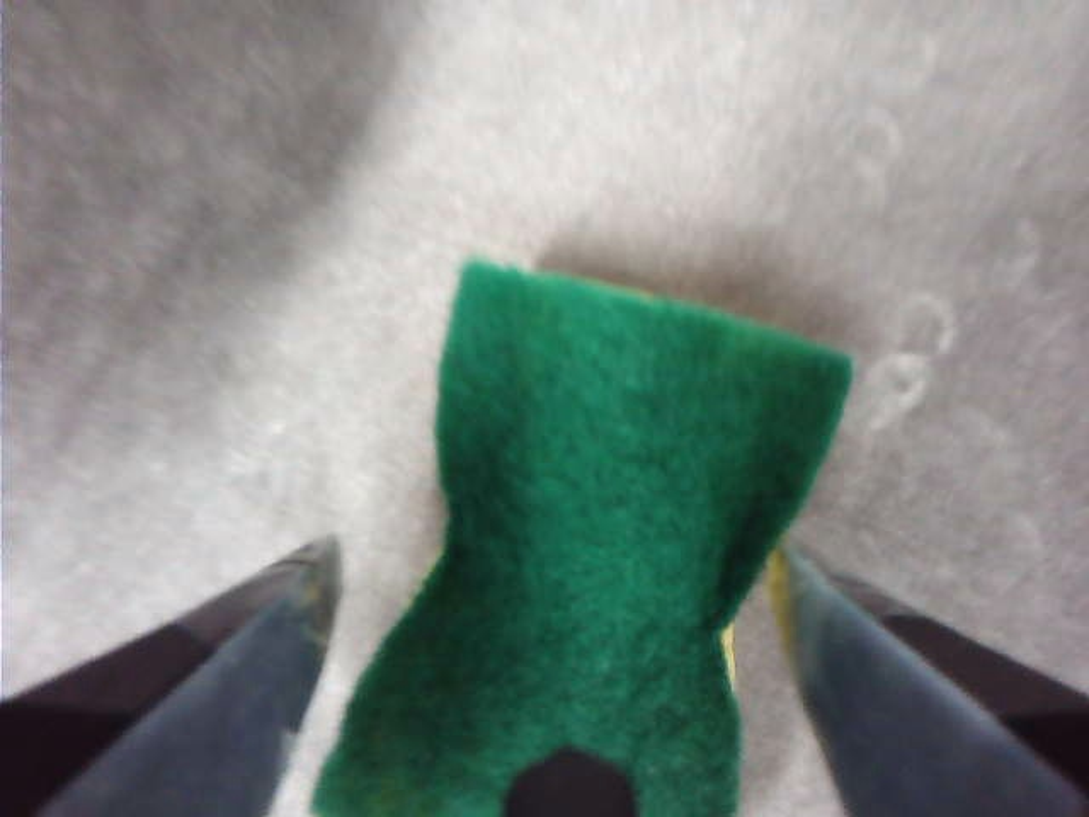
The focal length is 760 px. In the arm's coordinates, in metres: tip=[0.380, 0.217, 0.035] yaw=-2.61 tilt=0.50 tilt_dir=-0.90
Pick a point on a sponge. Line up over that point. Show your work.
Sponge: pixel (633, 441)
Spot straight below the gripper: (557, 554)
Error right in the picture ≈ 0.013 m
Error up in the picture ≈ 0.018 m
Picture right, in the arm's axes = (cos(yaw), sin(yaw)) = (cos(-2.61), sin(-2.61)) = (-0.862, -0.507)
Picture up, in the arm's axes = (-sin(yaw), cos(yaw)) = (0.507, -0.862)
Move = error right × picture right + error up × picture up = 0.013 × (-0.862, -0.507) + 0.018 × (0.507, -0.862) = (-0.002, -0.022) m
Goal = tip + move = (0.380, 0.217) + (-0.002, -0.022) = (0.378, 0.195) m
Distance to move = √((-0.002)² + (-0.022)²) = 0.022 m
Lined up already (within 0.02 m)? 0.022 ≥ 0.02, so no
